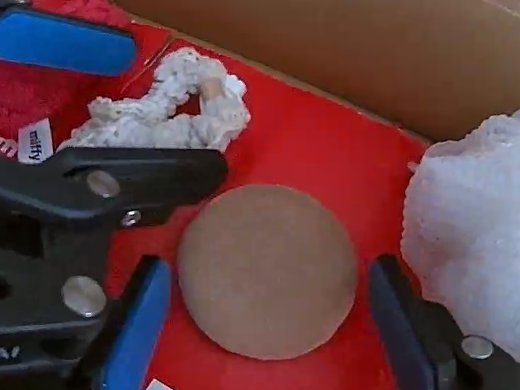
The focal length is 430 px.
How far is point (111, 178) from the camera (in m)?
0.086
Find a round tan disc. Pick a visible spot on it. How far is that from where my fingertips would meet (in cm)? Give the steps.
Where the fingertips would meet: pixel (271, 272), depth ≈ 12.9 cm
Round tan disc: pixel (267, 263), depth ≈ 12.8 cm
Ahead = object depth − fingertip depth = 12.8 − 12.9 = -0.1 cm
Right of the fingertips ≈ -0.1 cm
Down from the fingertips ≈ -0.3 cm
Distance = √(ahead² + right² + down²) = √((-0.1)² + (-0.1)² + (-0.3)²) = 0.3 cm
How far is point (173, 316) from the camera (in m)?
0.124
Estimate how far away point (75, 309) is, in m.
0.059
